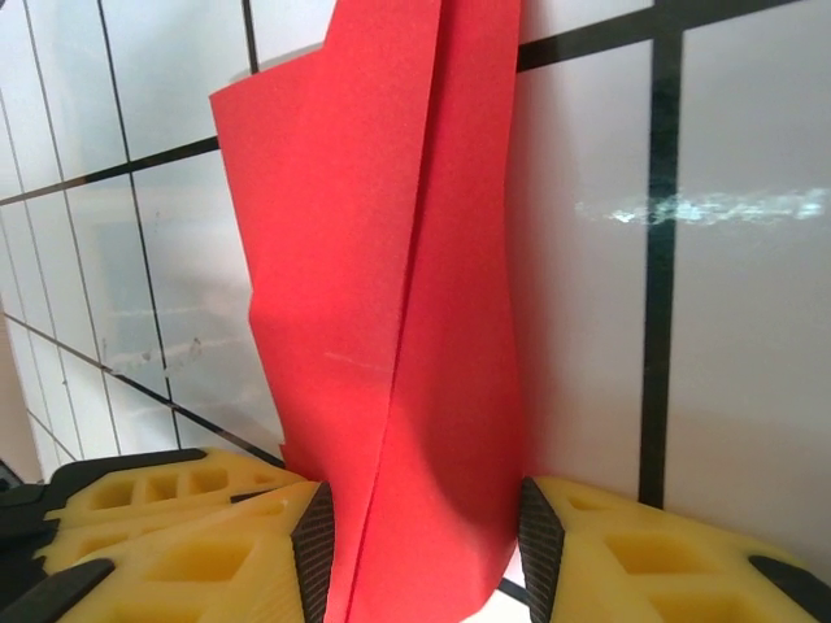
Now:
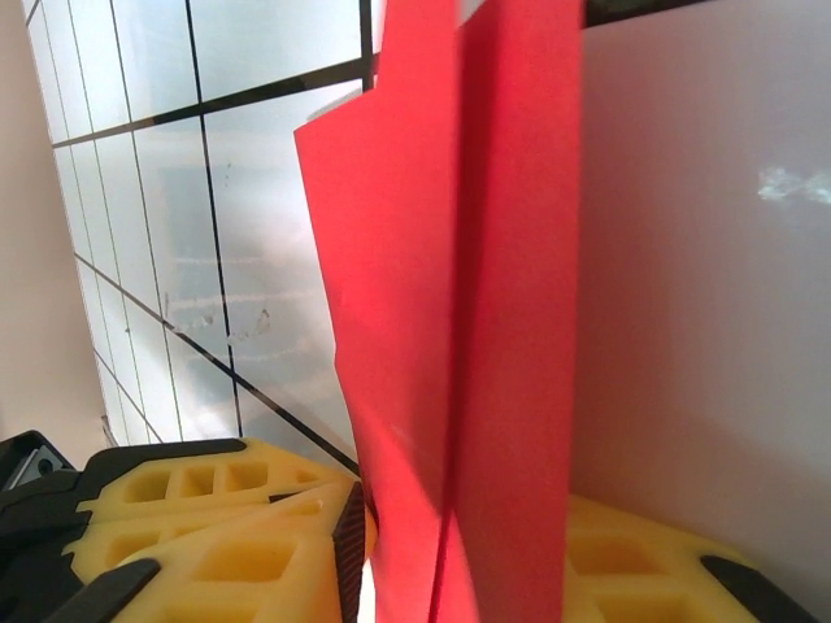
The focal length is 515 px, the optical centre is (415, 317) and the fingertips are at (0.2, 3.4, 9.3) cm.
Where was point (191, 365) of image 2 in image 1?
[130, 404]
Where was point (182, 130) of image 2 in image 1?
[115, 187]
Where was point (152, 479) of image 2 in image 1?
[117, 488]
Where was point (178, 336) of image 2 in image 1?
[117, 378]
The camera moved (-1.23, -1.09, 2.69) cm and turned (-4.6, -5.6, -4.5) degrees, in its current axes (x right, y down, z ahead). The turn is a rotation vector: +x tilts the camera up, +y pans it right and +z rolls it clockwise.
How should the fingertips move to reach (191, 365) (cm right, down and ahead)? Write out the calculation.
Match in image 1: (130, 404)
Lens distortion: small
Corrected for the turn = (130, 404) rotated by (4.6, 5.6, 4.5) degrees = (191, 340)
Parallax in y = 340 - 365 = -25 px
Pixels from centre = 340 - 317 = 23 px
Depth = (focal length * move down - pixels from centre * move ahead) / parallax = (515 * (-1.09) - 23 * 2.69) / (-25) = (-561.35 - 61.87) / (-25) = -623.22 / (-25) = 24.9 cm
Right of the camera = (x - centre x) * depth / focal length = (191 - 415) * 24.9 / 515 = -10.8 cm
Down from the camera = (y - centre y) * depth / focal length = (365 - 317) * 24.9 / 515 = 2.3 cm
From the fingertips = (right, down, depth) - fingertips = (-10.8, 2.3, 24.9) - (0.2, 3.4, 9.3) = (-11.0, -1.1, 15.6) cm
Would the fingertips close on that exact spot? no
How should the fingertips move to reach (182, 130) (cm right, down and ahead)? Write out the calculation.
Match in image 1: (115, 187)
Lens distortion: small
Corrected for the turn = (115, 187) rotated by (4.6, 5.6, 4.5) degrees = (185, 129)
Parallax in x = 185 - 182 = 3 px, too small to triangulate
Depth ≈ 19.6 cm
Right of the camera ≈ -9.0 cm
Down from the camera ≈ -7.2 cm
From the fingertips = (right, down, depth) - fingertips = (-9.0, -7.2, 19.6) - (0.2, 3.4, 9.3) = (-9.2, -10.6, 10.3) cm
Would the fingertips close on that exact spot? no
